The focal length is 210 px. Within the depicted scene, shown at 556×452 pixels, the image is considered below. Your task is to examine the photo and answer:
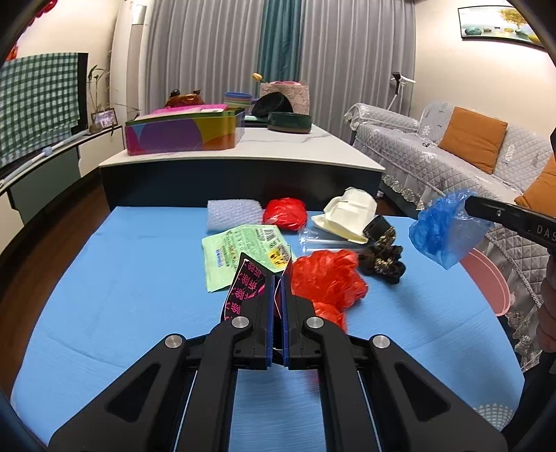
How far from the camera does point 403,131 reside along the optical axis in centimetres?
154.8

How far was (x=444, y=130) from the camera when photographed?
1211mm

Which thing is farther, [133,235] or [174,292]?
[133,235]

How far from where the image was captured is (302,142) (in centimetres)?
49.5

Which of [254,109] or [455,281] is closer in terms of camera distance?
[455,281]

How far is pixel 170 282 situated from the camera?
0.772 ft

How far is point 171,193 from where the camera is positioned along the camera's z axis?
14.48 inches

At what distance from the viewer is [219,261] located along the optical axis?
267mm

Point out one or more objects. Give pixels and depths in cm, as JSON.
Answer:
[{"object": "green printed packet", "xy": [231, 245], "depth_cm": 28.3}, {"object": "blue cover", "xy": [122, 278], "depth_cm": 22.4}, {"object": "grey-covered sofa", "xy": [449, 167], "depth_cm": 65.8}, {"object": "dark patterned scrunchie", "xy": [382, 257], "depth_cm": 26.5}, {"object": "smaller red bag", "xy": [285, 214], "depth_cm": 34.4}, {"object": "white foam box", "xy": [351, 216], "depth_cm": 36.5}]

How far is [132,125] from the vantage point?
320 mm

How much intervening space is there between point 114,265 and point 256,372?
24.4cm

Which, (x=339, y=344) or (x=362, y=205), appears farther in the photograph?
(x=362, y=205)

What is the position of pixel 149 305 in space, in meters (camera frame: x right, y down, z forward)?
(-0.148, 0.090, 0.202)

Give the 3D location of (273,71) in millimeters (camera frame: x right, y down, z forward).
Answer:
(-49, -1482, 1650)

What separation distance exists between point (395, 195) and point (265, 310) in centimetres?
122.1

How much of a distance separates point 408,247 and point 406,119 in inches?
71.15

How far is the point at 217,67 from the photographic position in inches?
63.16

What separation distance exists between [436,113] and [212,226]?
6.681 ft
